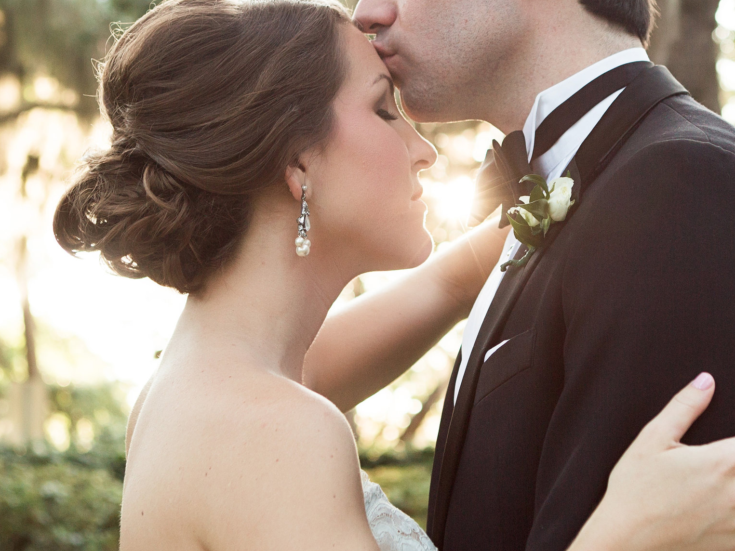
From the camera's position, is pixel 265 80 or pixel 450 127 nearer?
pixel 265 80

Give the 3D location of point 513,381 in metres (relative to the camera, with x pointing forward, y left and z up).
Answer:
(1.95, -0.21, -0.15)

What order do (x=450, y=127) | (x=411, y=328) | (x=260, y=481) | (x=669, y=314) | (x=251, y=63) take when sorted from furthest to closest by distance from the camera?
(x=450, y=127) > (x=411, y=328) > (x=251, y=63) > (x=260, y=481) > (x=669, y=314)

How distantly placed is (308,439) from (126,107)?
0.77 meters

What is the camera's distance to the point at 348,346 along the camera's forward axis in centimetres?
311

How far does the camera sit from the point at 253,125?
2.37 metres

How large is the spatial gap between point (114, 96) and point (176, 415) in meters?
0.65

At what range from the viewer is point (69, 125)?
11.8 m

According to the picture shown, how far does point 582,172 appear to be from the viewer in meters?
2.02

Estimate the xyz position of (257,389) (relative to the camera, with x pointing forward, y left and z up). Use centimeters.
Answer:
(221, 17, -18)

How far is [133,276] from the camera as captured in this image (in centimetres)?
256

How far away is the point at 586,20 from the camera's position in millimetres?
2199

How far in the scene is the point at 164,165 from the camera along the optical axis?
2401 mm

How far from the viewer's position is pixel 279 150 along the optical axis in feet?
7.82

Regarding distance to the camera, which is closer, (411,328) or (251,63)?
(251,63)

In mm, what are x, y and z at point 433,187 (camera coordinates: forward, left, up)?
(9534, -468, 631)

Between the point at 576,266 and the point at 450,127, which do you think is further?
the point at 450,127

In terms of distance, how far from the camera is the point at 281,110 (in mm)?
2383

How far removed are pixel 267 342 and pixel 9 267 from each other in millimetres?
10838

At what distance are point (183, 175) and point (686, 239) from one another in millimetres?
999

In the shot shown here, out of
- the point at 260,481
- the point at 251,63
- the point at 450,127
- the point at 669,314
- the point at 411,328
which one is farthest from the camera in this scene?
the point at 450,127

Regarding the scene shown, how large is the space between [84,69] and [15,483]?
4306 millimetres

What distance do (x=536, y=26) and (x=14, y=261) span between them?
36.2 feet
